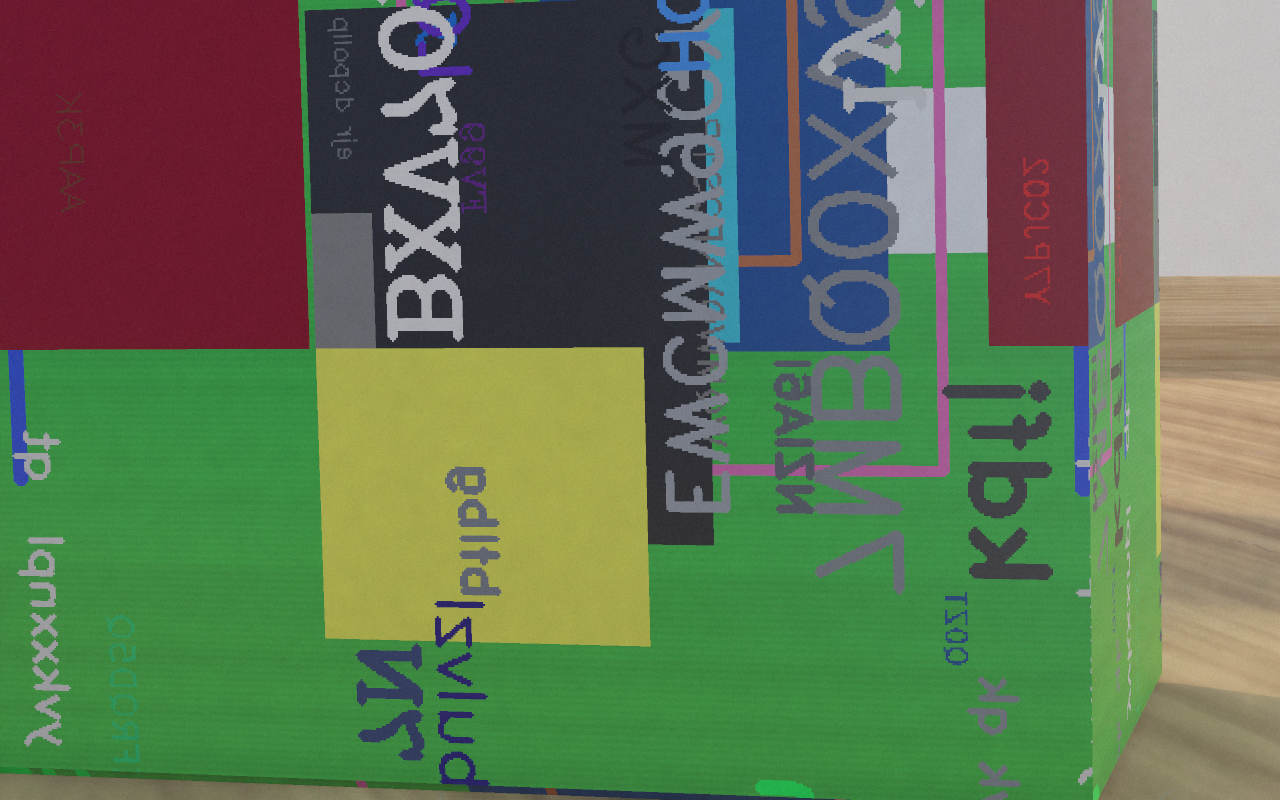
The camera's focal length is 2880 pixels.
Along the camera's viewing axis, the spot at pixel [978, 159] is 23.4 cm out.
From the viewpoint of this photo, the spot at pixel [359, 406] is 25.0 cm away.
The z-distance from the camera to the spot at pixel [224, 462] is 25.4 cm.
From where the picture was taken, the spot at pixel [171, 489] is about 25.6 cm away.
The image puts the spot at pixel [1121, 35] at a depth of 25.7 cm.
